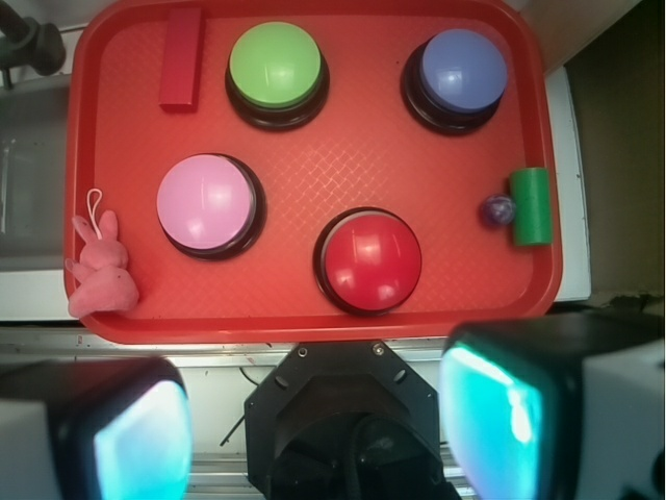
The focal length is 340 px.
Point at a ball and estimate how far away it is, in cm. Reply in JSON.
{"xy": [498, 211], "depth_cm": 26.9}
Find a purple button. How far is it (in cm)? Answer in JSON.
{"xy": [461, 65], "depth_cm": 26.4}
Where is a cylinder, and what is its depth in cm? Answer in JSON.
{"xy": [532, 206], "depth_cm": 26.6}
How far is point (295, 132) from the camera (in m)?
0.29
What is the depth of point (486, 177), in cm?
29.4
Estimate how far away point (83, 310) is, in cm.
25.3
